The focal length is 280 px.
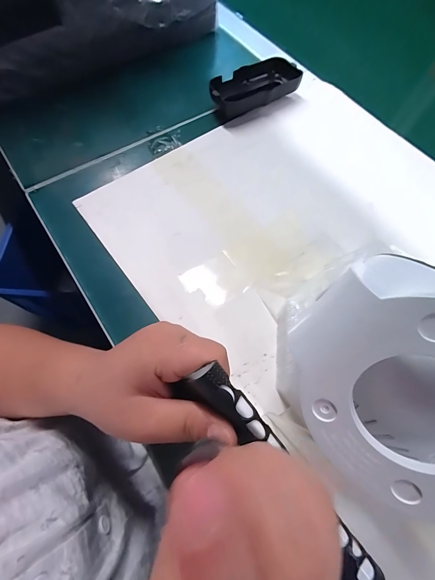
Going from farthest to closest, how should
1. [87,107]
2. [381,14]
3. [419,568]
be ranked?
[381,14] → [87,107] → [419,568]

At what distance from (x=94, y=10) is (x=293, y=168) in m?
0.30

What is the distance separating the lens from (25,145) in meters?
0.43

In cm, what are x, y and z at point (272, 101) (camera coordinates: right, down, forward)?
(6.8, -23.0, 34.6)

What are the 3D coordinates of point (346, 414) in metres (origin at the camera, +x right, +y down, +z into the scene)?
(0.057, 0.055, 0.125)

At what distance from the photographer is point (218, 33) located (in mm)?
416

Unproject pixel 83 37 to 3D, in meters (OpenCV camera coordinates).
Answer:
(-0.160, -0.302, 0.338)

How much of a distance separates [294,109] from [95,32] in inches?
10.07

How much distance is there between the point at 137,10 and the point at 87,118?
0.524 feet

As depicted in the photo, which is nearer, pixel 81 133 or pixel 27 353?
pixel 27 353

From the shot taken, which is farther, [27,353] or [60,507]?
[27,353]

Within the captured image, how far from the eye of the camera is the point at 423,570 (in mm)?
182

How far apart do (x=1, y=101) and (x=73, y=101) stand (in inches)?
3.44

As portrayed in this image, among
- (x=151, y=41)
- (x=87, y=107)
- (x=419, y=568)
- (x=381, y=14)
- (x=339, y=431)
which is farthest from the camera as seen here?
(x=381, y=14)

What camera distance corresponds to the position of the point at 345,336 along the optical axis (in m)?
0.12

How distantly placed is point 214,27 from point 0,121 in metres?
0.33

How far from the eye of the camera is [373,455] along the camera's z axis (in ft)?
0.40

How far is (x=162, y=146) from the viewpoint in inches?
12.48

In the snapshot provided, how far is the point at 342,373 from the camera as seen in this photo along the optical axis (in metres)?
0.12

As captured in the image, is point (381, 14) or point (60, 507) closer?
point (60, 507)

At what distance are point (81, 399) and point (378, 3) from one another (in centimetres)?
93.1

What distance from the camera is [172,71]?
423 millimetres

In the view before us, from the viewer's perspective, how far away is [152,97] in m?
0.45
